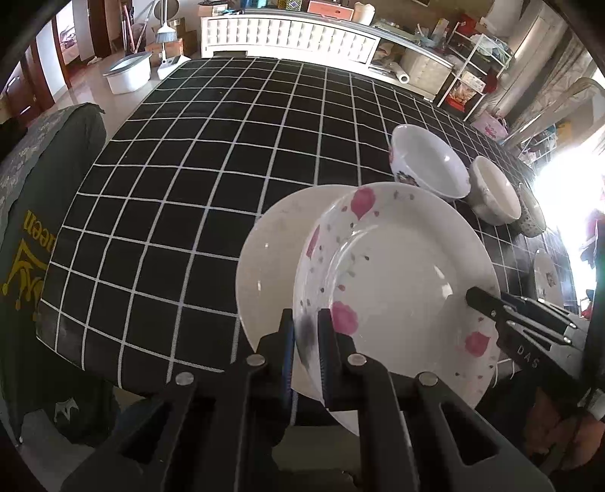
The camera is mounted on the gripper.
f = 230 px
Operator: Find a plain white plate. Give the pixel, then the depth in cm. (Use not visible if it's out of view.)
Robot: (269, 257), 16.6 centimeters
Operator: I want to know how far the table at (189, 182) is from the camera. (in cm)
(Use not visible if it's out of view.)
Robot: Approximately 21.3 centimeters
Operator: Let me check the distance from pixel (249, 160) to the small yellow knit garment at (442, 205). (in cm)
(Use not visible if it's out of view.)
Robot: not visible
